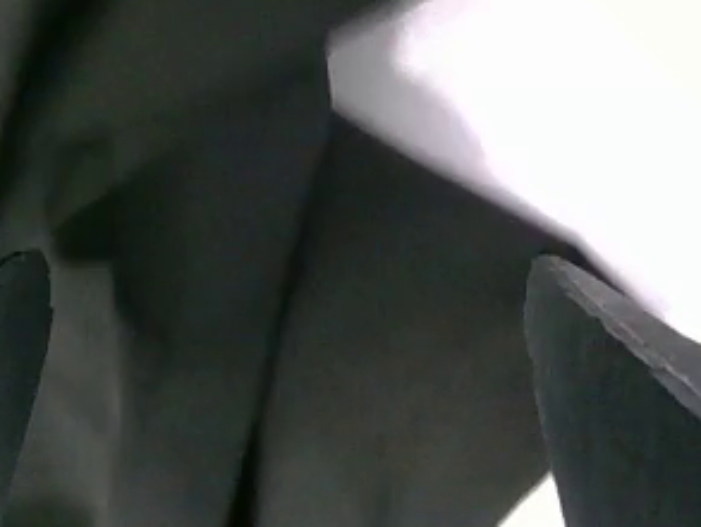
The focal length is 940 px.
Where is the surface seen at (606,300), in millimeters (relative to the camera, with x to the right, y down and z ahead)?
(32, 4, 122)

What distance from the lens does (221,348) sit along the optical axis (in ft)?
0.53

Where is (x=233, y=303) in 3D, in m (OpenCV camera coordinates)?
(-0.020, 0.006, 0.158)

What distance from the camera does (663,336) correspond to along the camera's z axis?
0.11 meters

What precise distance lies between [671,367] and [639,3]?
0.176 ft

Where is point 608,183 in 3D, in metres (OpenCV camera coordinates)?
(0.039, -0.012, 0.142)

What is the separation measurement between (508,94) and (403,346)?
49mm

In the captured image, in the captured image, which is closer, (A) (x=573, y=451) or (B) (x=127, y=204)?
(A) (x=573, y=451)

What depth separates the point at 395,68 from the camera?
0.459 feet

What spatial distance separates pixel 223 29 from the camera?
0.432 ft

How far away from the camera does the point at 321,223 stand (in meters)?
0.15

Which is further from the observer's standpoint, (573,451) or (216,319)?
(216,319)

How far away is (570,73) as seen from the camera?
0.13 m

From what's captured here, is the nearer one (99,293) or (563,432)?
(563,432)

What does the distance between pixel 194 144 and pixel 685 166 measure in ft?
0.24

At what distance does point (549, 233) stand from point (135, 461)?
0.275 ft

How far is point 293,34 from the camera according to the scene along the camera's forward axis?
0.13 meters

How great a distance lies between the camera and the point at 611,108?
13.5cm

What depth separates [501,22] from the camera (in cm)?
13.2

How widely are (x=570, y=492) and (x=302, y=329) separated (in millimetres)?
53

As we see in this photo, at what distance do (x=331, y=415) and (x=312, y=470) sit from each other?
1.3cm
